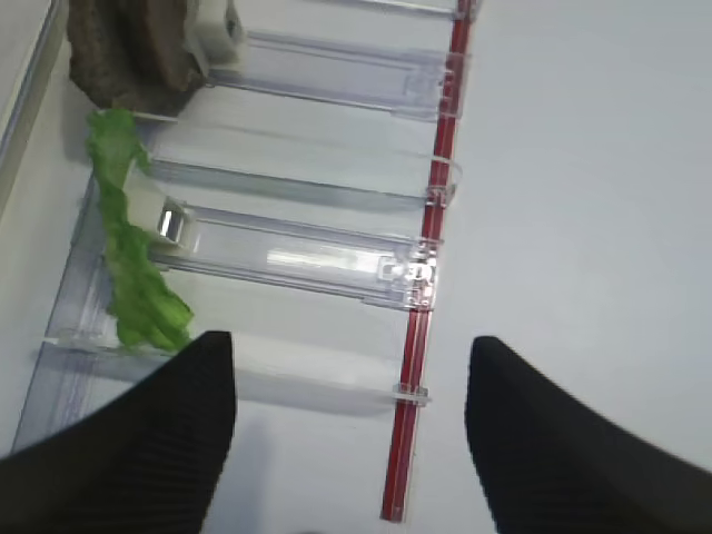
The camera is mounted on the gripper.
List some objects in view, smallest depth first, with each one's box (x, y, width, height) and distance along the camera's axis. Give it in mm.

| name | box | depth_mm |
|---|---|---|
| green lettuce leaf | [87, 109, 107, 243] | 228 |
| red strip | [382, 0, 93, 523] | 265 |

